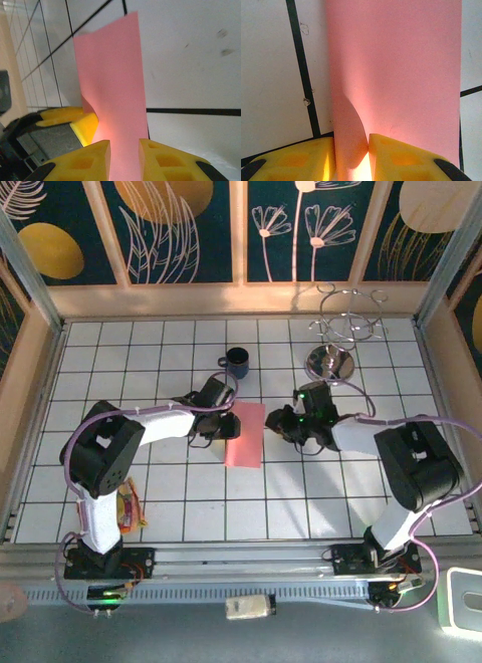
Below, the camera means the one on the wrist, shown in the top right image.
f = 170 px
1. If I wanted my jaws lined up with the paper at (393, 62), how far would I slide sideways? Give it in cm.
2.5 cm to the right
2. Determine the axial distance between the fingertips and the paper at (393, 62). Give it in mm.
18 mm
